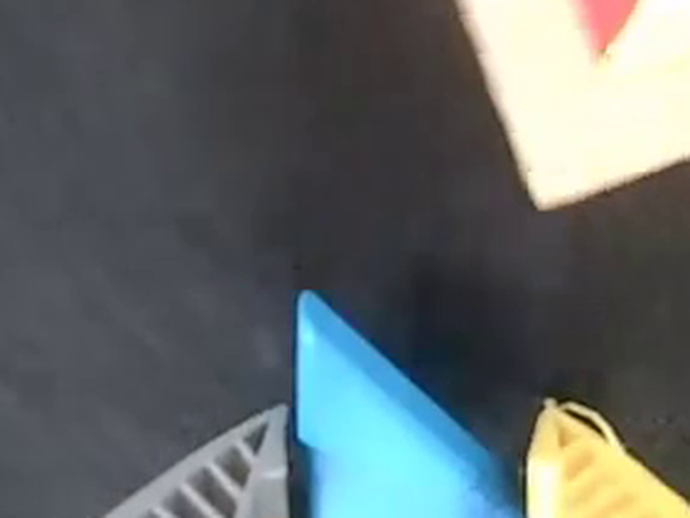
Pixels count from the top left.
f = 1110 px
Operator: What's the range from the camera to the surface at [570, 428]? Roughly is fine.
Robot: 0.13 meters
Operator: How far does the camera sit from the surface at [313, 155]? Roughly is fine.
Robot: 0.12 meters
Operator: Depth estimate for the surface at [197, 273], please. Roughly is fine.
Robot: 0.13 meters
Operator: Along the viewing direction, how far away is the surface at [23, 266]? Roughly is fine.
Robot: 0.13 meters
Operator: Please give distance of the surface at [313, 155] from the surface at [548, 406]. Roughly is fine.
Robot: 0.04 meters
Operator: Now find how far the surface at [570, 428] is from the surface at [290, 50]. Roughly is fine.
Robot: 0.05 meters
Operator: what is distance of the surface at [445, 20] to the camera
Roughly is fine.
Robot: 0.11 meters
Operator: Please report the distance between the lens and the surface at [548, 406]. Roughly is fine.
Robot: 0.13 meters
